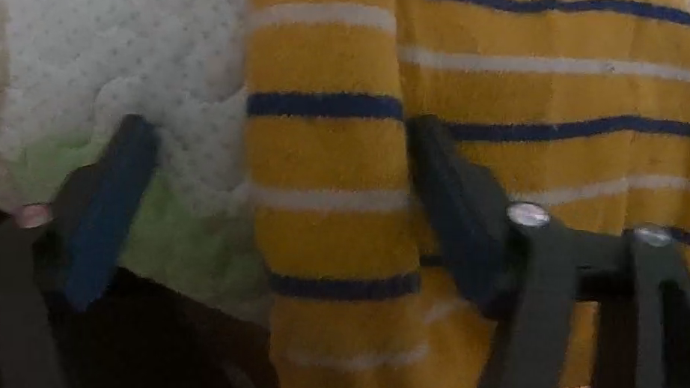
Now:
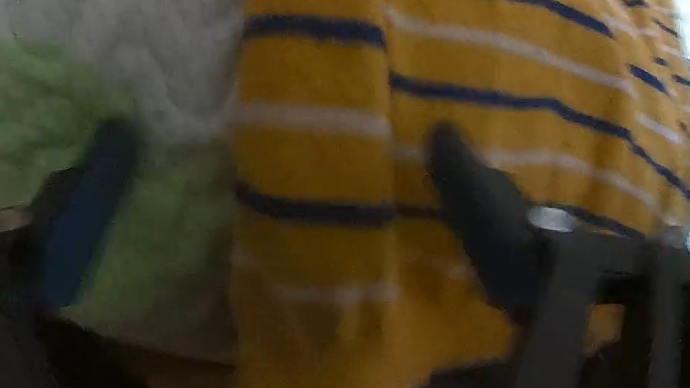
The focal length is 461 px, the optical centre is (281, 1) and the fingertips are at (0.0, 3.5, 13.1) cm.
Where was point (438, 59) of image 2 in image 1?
[481, 97]
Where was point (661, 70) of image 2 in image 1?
out of view
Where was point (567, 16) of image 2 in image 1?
[640, 13]
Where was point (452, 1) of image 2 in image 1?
[499, 24]
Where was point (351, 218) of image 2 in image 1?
[367, 291]
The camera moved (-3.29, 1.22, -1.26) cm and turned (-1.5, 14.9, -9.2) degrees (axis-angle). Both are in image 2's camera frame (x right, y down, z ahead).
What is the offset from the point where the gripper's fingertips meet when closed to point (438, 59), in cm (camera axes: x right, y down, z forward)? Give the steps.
Same point in image 1: (481, 97)
Lens distortion: large, but it has little effect on this depth
Without the rotation = (481, 97) rotated by (1.5, -14.9, 9.2) degrees = (335, 98)
Disparity in x = 335 - 438 = -103 px
Pixels from centre = 335 - 281 = 54 px
Depth = (focal length * move right - pixels from centre * move ahead) / disparity = (461 * (-3.29) - 54 * (-1.26)) / (-103) = (-1516.69 - (-68.04)) / (-103) = -1448.65 / (-103) = 14.1 cm
Right of the camera ≈ 5.1 cm
Down from the camera ≈ 1.9 cm
Offset = (right, down, depth) - fingertips = (5.1, 1.9, 14.1) - (0.0, 3.5, 13.1) = (5.1, -1.6, 1.0) cm
Between the fingers? no
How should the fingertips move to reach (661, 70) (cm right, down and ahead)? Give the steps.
Same point in image 1: out of view, so can't triangulate
Estimated depth ≈ 22.4 cm
Right of the camera ≈ 25.1 cm
Down from the camera ≈ 4.6 cm
Offset = (right, down, depth) - fingertips = (25.1, 4.6, 22.4) - (0.0, 3.5, 13.1) = (25.1, 1.1, 9.3) cm
Between the fingers? no
